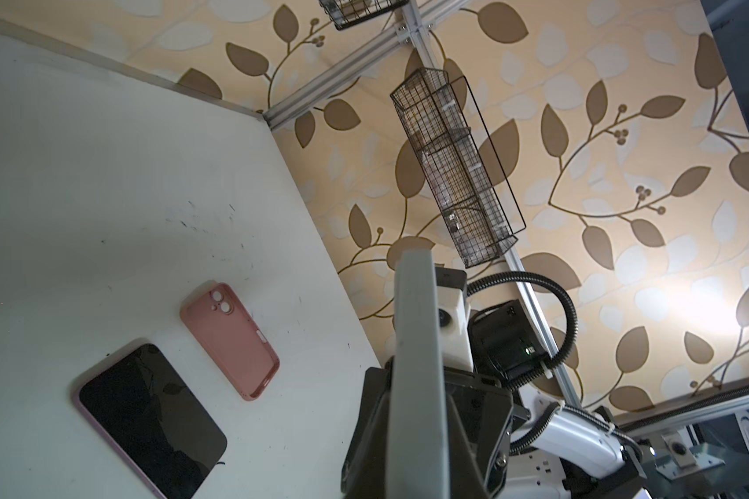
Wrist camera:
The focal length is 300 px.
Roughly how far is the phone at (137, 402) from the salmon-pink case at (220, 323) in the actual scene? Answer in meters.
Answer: Just about 0.121 m.
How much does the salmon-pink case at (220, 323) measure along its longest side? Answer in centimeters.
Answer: It comes to about 14.8 cm.
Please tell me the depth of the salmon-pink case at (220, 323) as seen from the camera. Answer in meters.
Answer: Somewhere near 0.402 m.
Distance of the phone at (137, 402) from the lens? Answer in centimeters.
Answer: It's roughly 28.9 cm from the lens.
